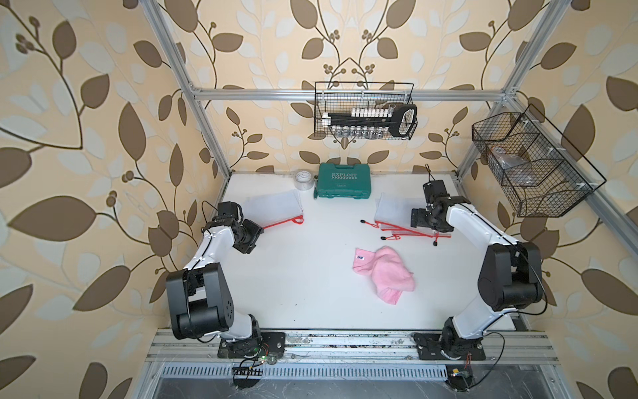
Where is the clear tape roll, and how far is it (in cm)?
(304, 180), 119.2 cm
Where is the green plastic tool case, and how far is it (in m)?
(353, 181), 1.149 m
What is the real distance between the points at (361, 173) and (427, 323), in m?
0.688
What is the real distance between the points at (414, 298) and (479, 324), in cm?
29.6
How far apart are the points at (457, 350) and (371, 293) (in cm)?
28.8
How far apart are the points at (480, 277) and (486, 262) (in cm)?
4.5
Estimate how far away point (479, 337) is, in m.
0.636
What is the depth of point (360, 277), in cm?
89.9
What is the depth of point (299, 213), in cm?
105.9
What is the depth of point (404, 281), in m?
0.845
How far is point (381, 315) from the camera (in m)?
0.825
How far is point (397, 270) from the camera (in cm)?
86.3
